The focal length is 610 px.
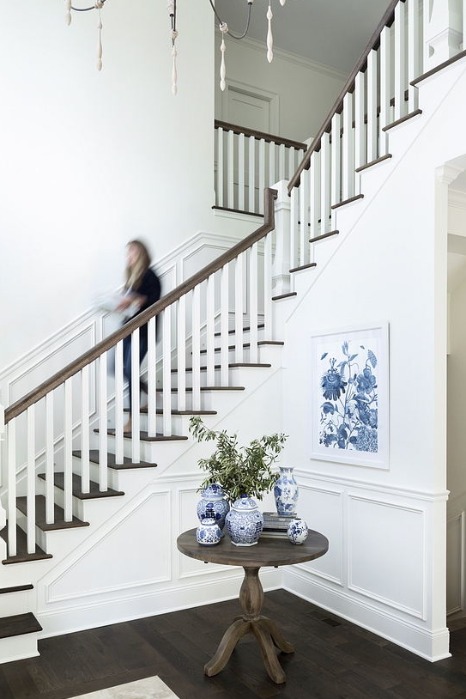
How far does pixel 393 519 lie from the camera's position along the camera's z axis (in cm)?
359

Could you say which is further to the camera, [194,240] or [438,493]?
[194,240]

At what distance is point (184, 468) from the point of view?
4.13 m

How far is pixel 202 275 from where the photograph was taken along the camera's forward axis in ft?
14.1

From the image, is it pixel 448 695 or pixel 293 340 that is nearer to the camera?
pixel 448 695

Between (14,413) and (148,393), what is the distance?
0.91 meters

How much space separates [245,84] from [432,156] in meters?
4.44

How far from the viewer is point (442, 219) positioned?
3.36 metres

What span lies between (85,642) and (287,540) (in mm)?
1360

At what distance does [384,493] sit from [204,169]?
3509mm

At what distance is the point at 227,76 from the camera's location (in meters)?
7.05

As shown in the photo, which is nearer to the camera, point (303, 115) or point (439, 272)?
point (439, 272)

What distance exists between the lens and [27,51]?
15.7ft

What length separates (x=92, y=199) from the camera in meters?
5.12

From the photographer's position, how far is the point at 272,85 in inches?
291

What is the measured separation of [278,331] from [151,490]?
5.03 ft

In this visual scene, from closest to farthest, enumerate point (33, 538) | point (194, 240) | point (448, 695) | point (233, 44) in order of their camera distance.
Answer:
1. point (448, 695)
2. point (33, 538)
3. point (194, 240)
4. point (233, 44)

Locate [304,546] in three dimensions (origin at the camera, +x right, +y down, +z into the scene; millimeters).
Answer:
(357, 985, 3101)

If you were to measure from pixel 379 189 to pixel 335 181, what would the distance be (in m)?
0.54

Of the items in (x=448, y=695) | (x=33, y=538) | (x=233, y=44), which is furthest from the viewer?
(x=233, y=44)

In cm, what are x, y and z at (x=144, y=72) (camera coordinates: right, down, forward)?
(-79, -248, 537)

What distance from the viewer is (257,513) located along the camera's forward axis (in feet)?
10.1

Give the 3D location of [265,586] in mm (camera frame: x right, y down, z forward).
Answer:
(234, 1694, 4442)
